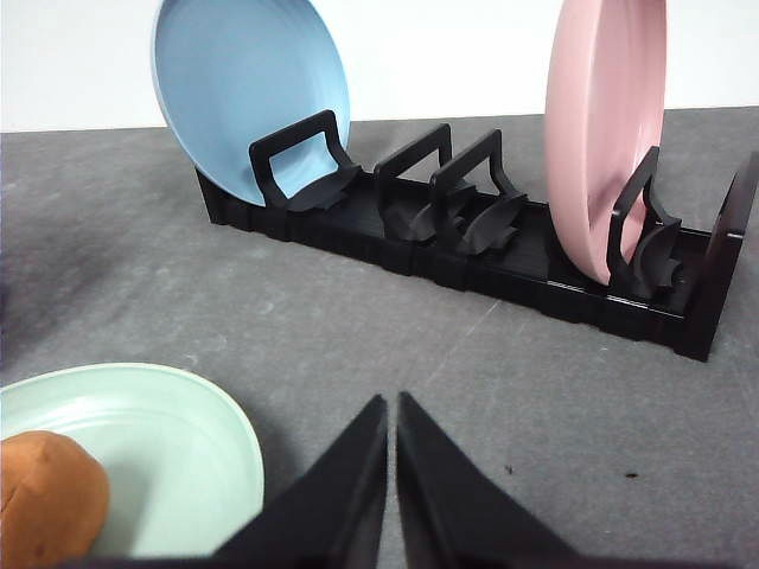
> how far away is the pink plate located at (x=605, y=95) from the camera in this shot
Approximately 355 mm.
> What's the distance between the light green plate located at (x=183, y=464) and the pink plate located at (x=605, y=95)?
The distance is about 333 mm.
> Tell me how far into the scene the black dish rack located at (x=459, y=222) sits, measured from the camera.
The camera is 426 mm from the black dish rack located at (x=459, y=222).
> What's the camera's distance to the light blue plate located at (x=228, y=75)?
444 mm or so.
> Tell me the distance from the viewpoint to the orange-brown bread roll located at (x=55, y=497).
The depth is 199 mm.
